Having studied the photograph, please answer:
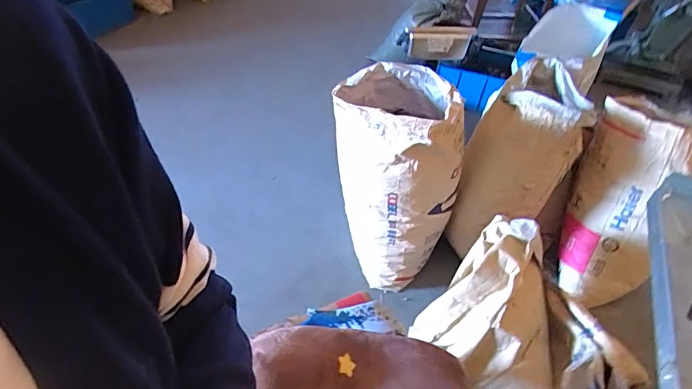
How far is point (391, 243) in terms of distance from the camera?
1.561 m

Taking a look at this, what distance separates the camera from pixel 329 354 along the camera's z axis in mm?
847

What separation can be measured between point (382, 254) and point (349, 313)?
2.126 ft

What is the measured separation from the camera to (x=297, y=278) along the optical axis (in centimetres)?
187.7

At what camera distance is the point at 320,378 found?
2.705 ft

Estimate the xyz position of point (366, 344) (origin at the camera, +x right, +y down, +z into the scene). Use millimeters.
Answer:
(38, 282, 881)

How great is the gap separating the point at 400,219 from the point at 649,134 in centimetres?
79.5

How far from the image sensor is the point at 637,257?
1.543 meters

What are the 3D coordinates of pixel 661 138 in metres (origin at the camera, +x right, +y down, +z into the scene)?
(0.940, -0.165, 1.399)

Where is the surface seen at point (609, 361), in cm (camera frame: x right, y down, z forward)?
(65.3, 41.4, 116.2)

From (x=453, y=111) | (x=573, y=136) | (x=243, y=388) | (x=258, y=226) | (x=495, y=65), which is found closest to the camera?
(x=243, y=388)

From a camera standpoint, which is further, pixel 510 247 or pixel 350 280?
pixel 350 280

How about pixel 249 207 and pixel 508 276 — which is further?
pixel 249 207

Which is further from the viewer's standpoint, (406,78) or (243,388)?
(406,78)

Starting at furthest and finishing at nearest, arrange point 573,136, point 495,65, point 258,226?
point 495,65
point 258,226
point 573,136

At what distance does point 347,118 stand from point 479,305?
655mm

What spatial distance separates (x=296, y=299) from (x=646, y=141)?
132.0 centimetres

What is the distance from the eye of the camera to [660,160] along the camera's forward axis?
1.420 meters

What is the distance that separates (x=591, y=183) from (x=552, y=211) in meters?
0.225

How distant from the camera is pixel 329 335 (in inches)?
34.78

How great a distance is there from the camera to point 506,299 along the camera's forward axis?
1.264m

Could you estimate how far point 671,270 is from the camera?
2.291 feet

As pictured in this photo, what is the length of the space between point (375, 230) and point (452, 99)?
1.610 feet
